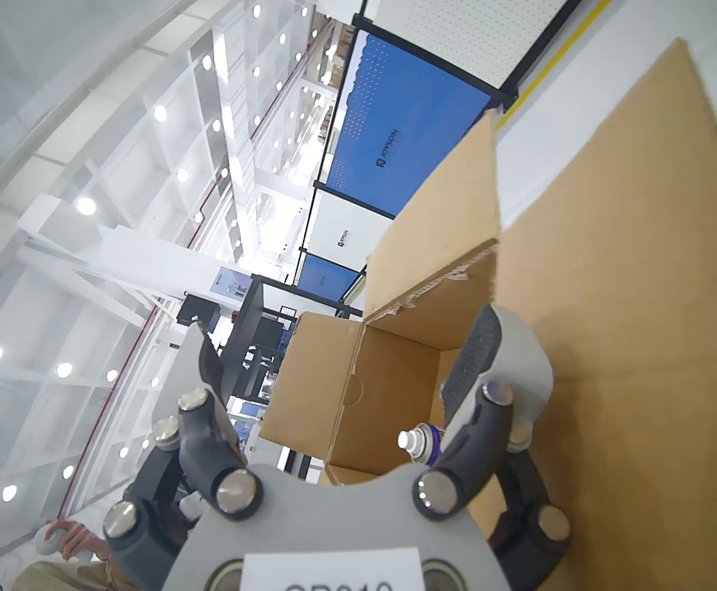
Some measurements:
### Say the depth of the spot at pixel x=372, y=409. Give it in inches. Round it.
17 in

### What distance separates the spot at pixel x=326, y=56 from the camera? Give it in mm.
5951 mm

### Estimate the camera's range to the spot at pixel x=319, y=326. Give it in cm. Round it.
47 cm

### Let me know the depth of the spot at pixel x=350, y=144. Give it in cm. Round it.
249 cm

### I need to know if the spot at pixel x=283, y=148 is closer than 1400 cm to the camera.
yes

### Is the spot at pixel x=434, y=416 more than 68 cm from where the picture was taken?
no

